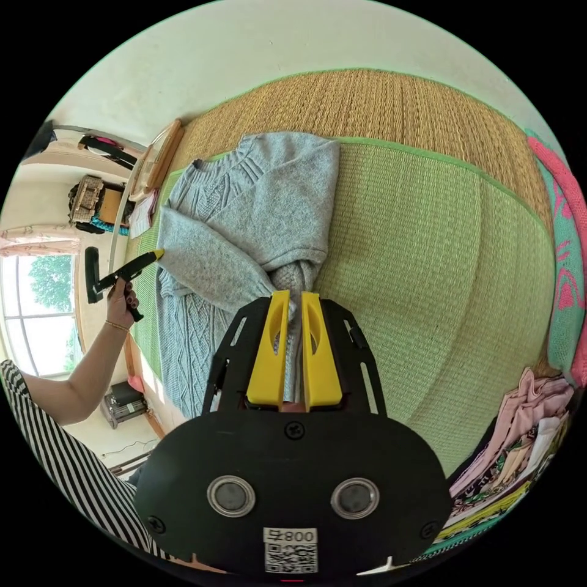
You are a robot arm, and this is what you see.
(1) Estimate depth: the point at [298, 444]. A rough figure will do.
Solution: 0.04 meters.
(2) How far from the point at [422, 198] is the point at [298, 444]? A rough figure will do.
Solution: Roughly 0.29 meters.
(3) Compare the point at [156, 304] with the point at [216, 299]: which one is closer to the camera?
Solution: The point at [216, 299] is closer.
